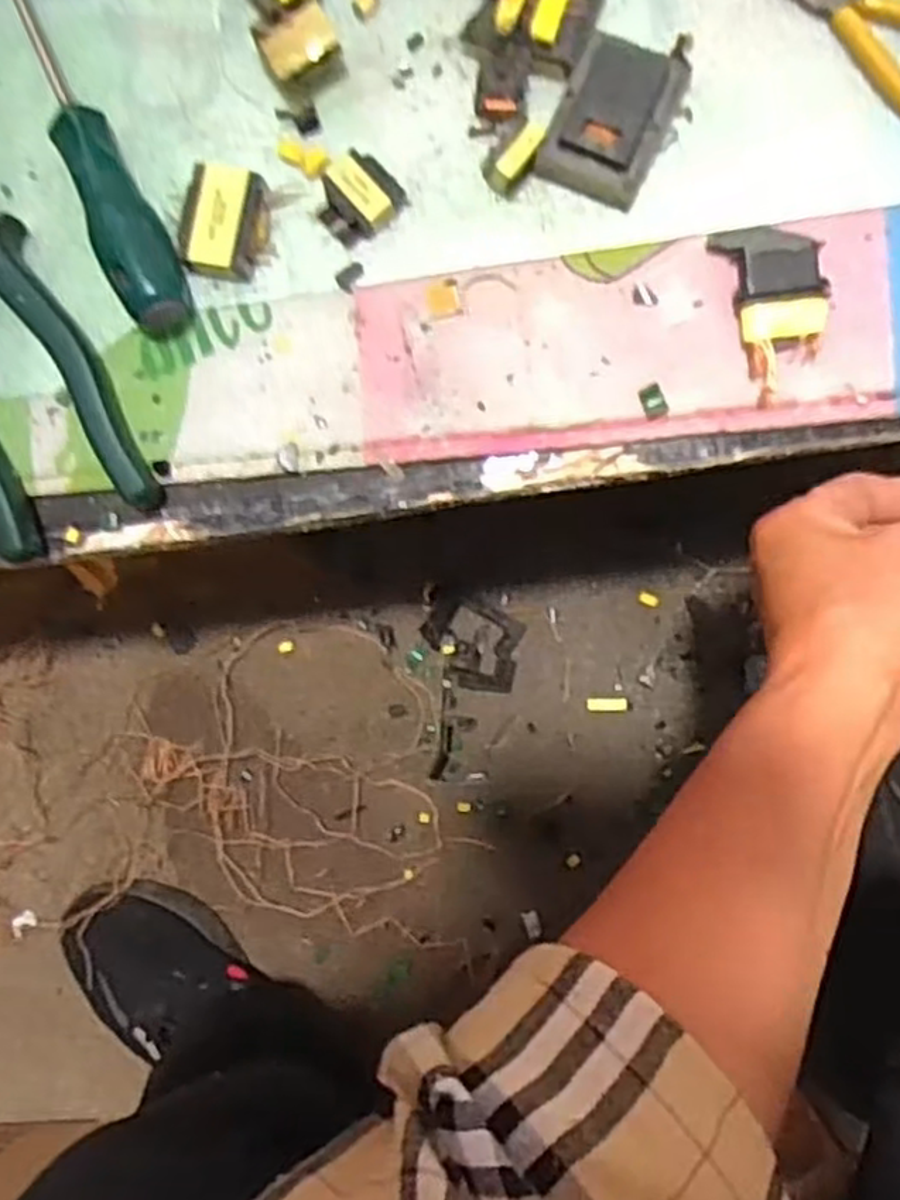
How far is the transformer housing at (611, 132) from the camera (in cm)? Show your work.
Edges: (682, 37), (609, 206)
Real size ≈ 7.1 cm
Size in pixels = sqrt((682 - 609)^2 + (206 - 37)^2) = 184 px
Focal length ≈ 940 px
Depth = focal length * real size / size in pixels = 940 * 7.1 / 184 = 36.3 cm
